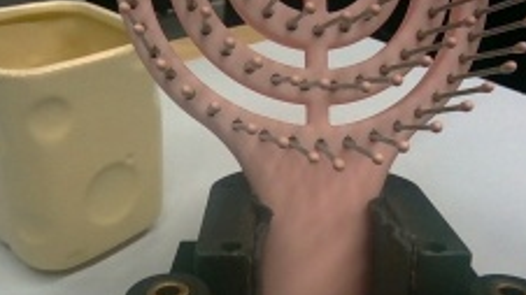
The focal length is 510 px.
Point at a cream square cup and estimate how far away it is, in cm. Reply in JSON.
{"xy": [45, 84], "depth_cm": 19.5}
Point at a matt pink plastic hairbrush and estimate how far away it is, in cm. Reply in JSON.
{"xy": [315, 163], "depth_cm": 8.8}
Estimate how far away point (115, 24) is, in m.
0.249
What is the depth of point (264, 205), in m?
0.091
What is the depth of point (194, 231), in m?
0.293
